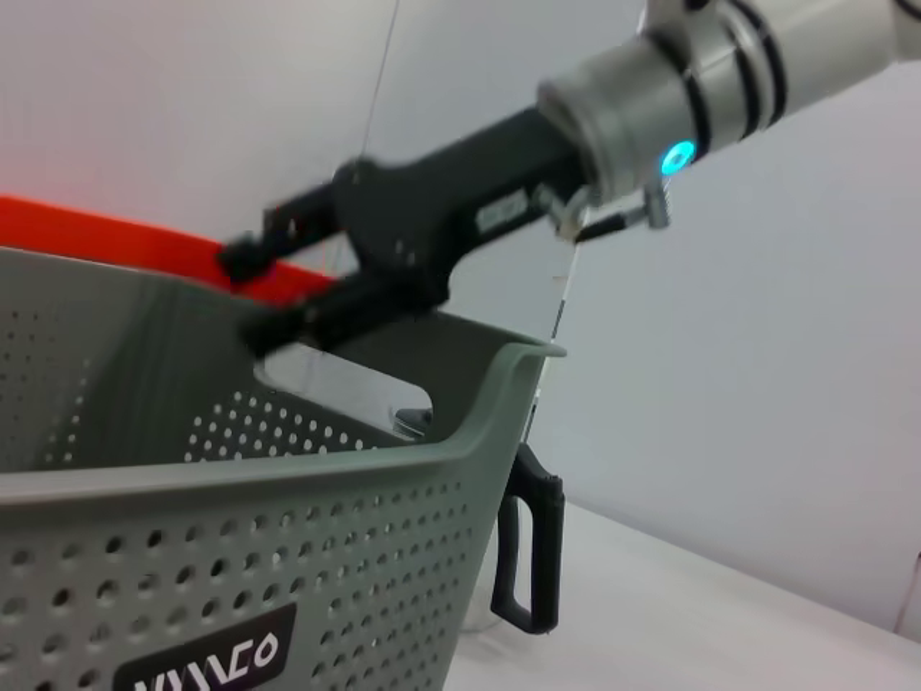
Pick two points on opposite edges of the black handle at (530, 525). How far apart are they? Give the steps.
Actual size ~ 10.1 cm
Edge pixels: (523, 630), (535, 456)
Size in the image = sqrt((535 - 523)**2 + (630 - 456)**2) = 174 px
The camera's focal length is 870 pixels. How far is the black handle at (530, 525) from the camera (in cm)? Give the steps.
Distance = focal length * actual size / size in the image = 870 * 10.1 / 174 = 50.5 cm
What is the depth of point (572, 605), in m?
0.63
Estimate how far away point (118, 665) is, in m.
0.20
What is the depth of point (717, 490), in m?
0.86
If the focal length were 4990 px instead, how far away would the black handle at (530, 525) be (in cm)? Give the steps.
Distance = focal length * actual size / size in the image = 4990 * 10.1 / 174 = 289.6 cm
